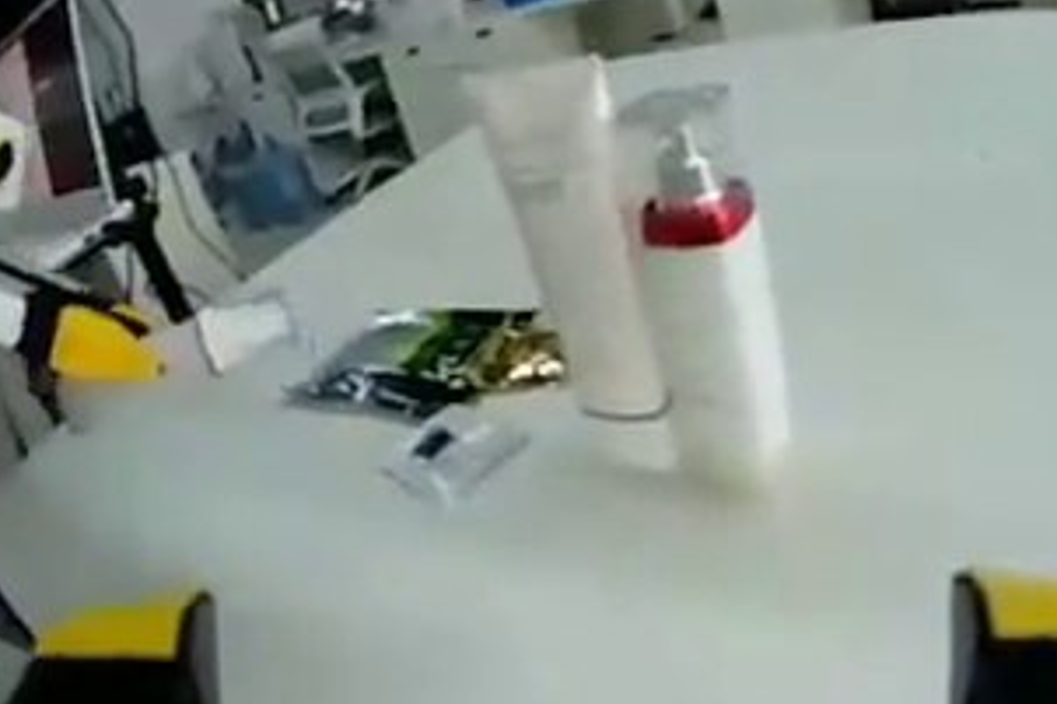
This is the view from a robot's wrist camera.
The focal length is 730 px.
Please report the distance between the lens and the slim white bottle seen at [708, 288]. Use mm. 259 mm
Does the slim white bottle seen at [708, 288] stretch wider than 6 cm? No
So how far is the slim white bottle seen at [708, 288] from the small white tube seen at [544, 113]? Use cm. 8.8 cm
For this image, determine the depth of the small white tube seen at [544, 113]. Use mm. 268 mm
